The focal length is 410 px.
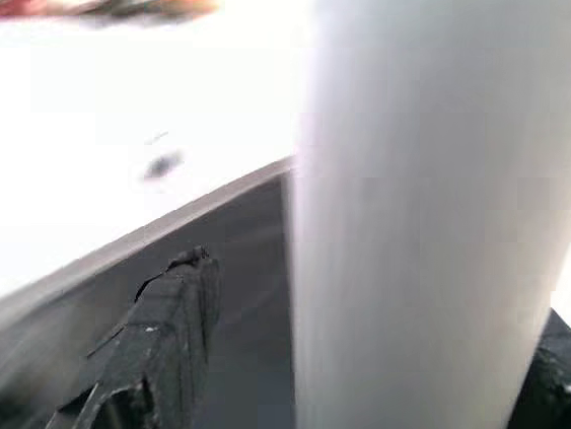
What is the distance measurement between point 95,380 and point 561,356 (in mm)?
69

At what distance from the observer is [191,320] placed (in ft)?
0.258

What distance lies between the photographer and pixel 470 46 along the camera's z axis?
0.039 m

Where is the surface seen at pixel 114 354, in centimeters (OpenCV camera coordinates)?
(-2.6, 2.2, 6.3)

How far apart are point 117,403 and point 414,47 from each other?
0.059 metres

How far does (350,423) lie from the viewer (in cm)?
6.2

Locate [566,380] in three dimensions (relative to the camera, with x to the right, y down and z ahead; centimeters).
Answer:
(4.0, 2.4, 5.7)

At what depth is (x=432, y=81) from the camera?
4.1 cm

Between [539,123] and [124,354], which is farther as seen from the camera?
[124,354]

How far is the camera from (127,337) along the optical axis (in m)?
0.066

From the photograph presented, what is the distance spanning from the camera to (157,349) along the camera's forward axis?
6.4cm

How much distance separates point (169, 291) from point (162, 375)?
0.058 feet

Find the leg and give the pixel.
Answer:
(442, 237)

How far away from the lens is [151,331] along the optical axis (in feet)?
0.218

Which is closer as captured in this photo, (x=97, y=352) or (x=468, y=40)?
(x=468, y=40)

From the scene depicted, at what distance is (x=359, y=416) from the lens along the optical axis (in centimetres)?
6.1

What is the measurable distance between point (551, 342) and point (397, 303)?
0.028m
